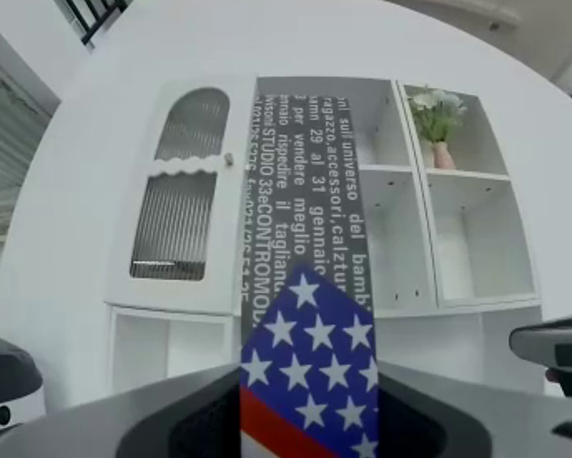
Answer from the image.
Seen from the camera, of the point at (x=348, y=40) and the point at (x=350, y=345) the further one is the point at (x=348, y=40).
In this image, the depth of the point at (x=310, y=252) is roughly 7.8 cm.
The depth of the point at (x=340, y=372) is 6.4 cm.
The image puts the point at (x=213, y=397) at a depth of 6.0 cm.
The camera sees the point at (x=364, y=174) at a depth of 55.2 cm.
